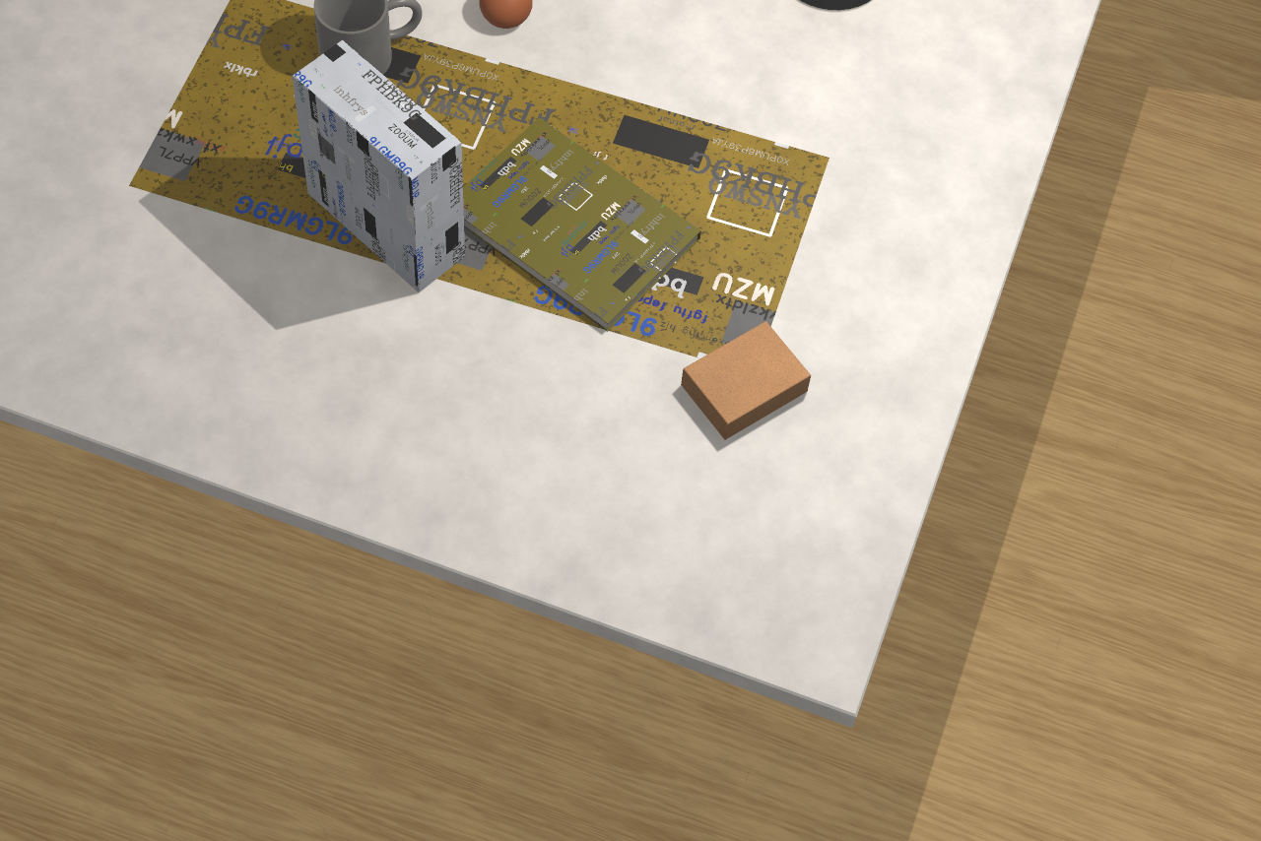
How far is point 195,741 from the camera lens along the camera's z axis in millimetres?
2741

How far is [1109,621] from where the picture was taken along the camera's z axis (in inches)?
113.56

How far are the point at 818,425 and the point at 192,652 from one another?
3.457 feet

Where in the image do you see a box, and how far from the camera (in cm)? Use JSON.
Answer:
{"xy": [745, 380], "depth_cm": 209.2}

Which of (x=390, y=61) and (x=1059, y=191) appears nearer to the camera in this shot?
(x=390, y=61)

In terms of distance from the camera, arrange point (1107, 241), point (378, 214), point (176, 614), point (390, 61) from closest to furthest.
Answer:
point (378, 214), point (390, 61), point (176, 614), point (1107, 241)

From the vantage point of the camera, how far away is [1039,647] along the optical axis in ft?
9.387

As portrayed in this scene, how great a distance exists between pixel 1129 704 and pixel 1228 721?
0.129 m

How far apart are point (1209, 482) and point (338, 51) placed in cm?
148.3

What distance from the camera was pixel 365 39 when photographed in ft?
7.300

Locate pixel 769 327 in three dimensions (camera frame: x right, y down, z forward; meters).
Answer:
(0.135, -0.090, 2.123)

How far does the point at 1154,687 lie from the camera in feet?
9.321

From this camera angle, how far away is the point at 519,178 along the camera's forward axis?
2216mm

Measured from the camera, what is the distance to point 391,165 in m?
2.008

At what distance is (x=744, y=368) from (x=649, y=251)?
17.0 centimetres

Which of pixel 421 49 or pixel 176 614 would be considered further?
pixel 176 614

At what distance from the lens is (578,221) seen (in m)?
2.194

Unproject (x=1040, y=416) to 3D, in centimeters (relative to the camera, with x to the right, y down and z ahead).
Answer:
(56.9, -0.6, 303.4)
